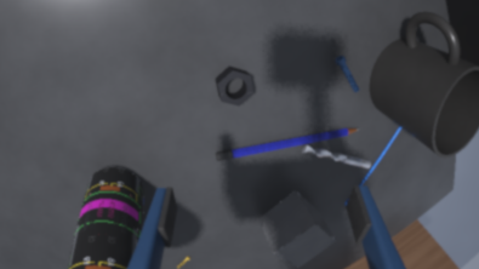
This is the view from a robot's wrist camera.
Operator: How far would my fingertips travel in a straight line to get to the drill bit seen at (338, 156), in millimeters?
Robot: Right now, the drill bit seen at (338, 156) is 186mm from the gripper tips.
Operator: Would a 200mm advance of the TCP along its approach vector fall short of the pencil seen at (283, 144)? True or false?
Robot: False
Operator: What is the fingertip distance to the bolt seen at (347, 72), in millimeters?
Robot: The bolt seen at (347, 72) sits 164mm from the gripper's fingertips.
